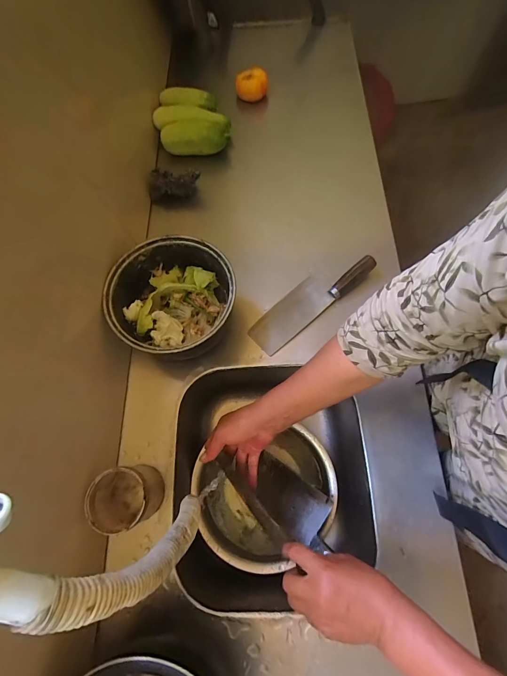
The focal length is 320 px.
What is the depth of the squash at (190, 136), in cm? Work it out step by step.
Opposite edges: (160, 138), (230, 138)
Physical size ≈ 15.8 cm
Size in pixels = 230 - 160 = 70 px
Depth = focal length · physical size / size in pixels = 320 · 15.8 / 70 = 72.2 cm
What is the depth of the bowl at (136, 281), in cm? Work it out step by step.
Opposite edges: (101, 294), (236, 294)
Physical size ≈ 23.6 cm
Size in pixels = 236 - 101 = 135 px
Depth = focal length · physical size / size in pixels = 320 · 23.6 / 135 = 55.9 cm
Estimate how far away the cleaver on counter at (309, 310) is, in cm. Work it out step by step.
Opposite edges: (259, 347), (370, 255)
Physical size ≈ 26.9 cm
Size in pixels = √((370 - 259)² + (347 - 255)²) = 144 px
Depth = focal length · physical size / size in pixels = 320 · 26.9 / 144 = 59.8 cm
